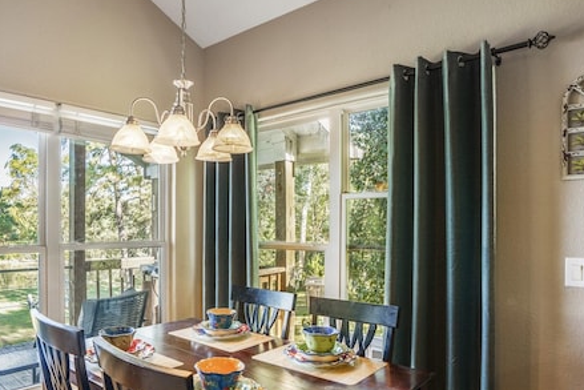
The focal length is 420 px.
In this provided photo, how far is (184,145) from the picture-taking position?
160 cm

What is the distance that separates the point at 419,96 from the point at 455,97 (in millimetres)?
168

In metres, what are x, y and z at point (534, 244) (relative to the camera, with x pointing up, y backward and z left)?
(-0.23, -2.02, -1.07)

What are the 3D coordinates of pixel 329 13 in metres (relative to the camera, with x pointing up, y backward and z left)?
(1.10, -2.69, -0.21)

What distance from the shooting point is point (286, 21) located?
2891mm

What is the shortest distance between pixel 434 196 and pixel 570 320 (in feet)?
2.50

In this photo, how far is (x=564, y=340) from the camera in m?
1.92

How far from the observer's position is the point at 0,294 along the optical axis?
2.20 m

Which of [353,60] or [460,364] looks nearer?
[460,364]

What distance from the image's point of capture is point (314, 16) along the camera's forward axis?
9.04ft

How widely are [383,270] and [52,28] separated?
2418 millimetres

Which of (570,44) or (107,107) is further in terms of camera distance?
(107,107)

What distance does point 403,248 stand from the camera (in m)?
2.22

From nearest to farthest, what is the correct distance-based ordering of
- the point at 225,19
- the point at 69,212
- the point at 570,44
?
the point at 570,44, the point at 69,212, the point at 225,19

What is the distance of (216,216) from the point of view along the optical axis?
3.00 meters

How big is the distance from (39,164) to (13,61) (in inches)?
23.1

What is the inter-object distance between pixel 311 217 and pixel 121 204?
134 centimetres

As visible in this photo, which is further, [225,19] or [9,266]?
[225,19]

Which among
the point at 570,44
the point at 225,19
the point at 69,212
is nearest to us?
the point at 570,44

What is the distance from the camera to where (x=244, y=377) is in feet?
4.68

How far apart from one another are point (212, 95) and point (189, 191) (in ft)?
2.54

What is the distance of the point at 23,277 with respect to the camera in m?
2.29

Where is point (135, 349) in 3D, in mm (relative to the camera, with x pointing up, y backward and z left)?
(-601, -1528, 613)
